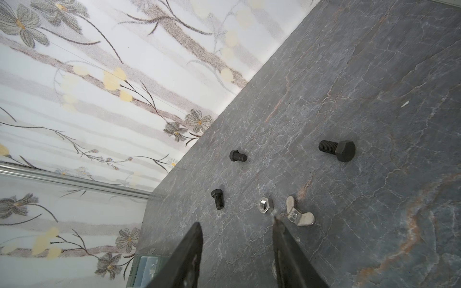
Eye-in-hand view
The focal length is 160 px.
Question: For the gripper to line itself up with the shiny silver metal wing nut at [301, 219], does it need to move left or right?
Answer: right

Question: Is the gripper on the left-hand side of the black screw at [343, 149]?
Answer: yes

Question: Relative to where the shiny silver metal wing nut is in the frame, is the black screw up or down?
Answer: up

